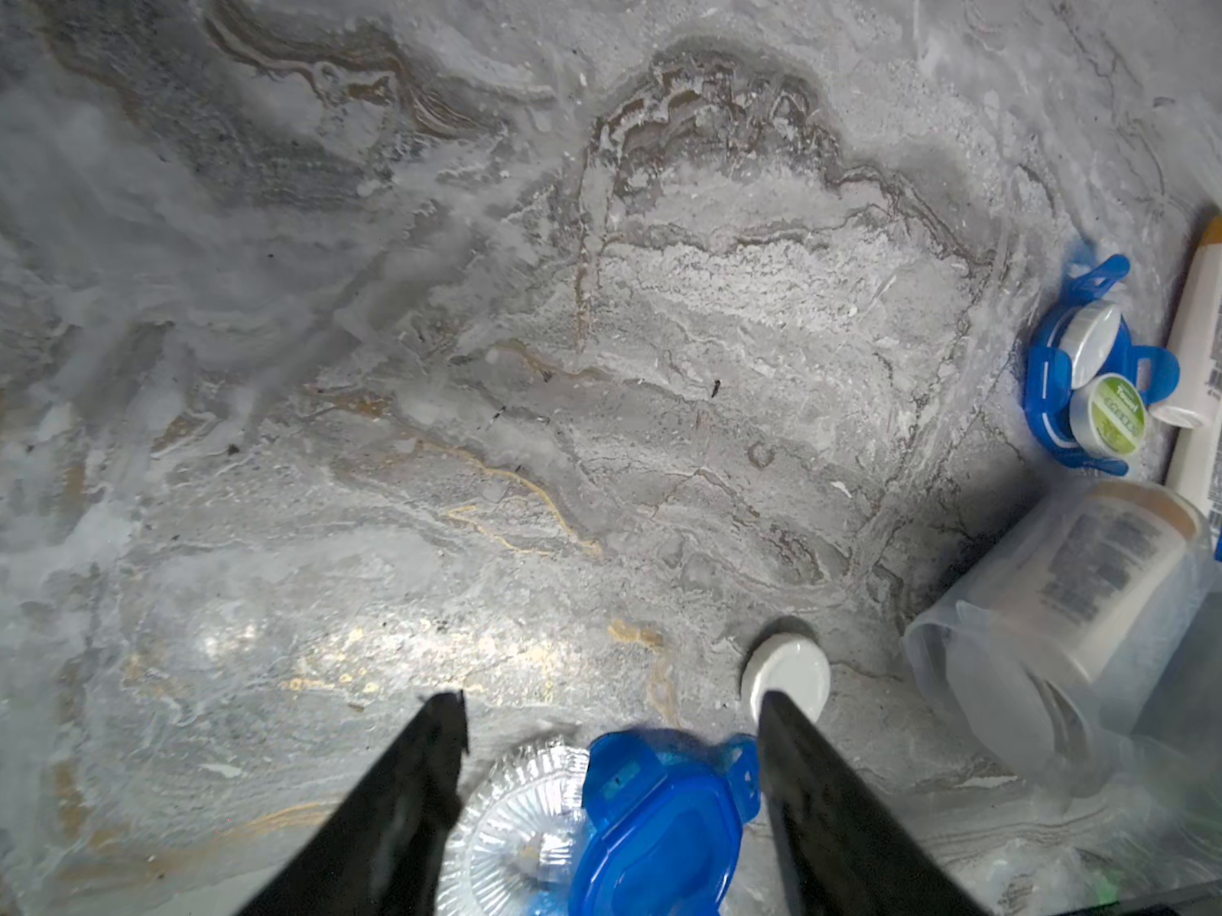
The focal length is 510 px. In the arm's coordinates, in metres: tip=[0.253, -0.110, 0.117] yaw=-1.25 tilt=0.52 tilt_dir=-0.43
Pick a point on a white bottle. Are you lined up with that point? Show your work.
White bottle: pixel (1175, 409)
Going straight down, the gripper lands at: (508, 551)
Gap right in the image ≈ 0.407 m
Gap up in the image ≈ 0.044 m
Image right, in the arm's axes = (cos(yaw), sin(yaw)) = (cos(-1.25), sin(-1.25)) = (0.315, -0.949)
Image up, in the arm's axes = (-sin(yaw), cos(yaw)) = (0.949, 0.315)
Move = gap right × image right + gap up × image up = 0.407 × (0.315, -0.949) + 0.044 × (0.949, 0.315) = (0.170, -0.372) m
Target = tip + move = (0.253, -0.110) + (0.170, -0.372) = (0.423, -0.482) m
Distance to move = √(0.170² + (-0.372)²) = 0.409 m
Lined up (within 0.02 m)? 0.409 ≥ 0.02, so no
